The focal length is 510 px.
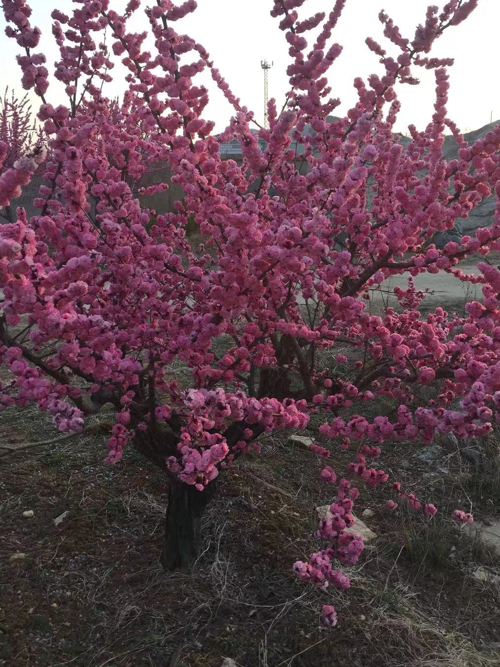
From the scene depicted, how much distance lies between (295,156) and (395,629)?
8.07 ft

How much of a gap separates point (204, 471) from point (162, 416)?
21.5 inches

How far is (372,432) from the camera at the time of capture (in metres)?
2.10

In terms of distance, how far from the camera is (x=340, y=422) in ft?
7.31

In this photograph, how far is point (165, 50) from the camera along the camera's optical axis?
85.2 inches

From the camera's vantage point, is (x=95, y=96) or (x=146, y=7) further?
(x=95, y=96)

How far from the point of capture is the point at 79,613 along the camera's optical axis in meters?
2.22

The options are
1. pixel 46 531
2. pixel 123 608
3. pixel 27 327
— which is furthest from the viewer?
pixel 46 531

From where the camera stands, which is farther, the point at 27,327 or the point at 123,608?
the point at 123,608

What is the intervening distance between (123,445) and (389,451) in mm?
2371

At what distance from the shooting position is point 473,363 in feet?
6.52

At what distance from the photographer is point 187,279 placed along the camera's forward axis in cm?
244

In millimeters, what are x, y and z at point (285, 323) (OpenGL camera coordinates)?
(155, 42, -2239)

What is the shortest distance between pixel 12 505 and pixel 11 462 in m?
0.50

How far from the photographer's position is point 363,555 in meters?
2.69

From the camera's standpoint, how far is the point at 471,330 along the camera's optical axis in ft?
6.98

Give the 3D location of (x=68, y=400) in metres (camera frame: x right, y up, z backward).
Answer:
(-1.15, -0.42, -3.20)

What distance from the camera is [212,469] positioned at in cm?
177

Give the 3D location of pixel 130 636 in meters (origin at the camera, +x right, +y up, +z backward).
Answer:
(-0.50, -1.27, -2.10)

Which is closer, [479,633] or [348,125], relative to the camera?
[479,633]

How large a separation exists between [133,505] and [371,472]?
57.8 inches

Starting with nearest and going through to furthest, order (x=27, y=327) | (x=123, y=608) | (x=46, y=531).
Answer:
1. (x=27, y=327)
2. (x=123, y=608)
3. (x=46, y=531)

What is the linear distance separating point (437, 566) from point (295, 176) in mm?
2113
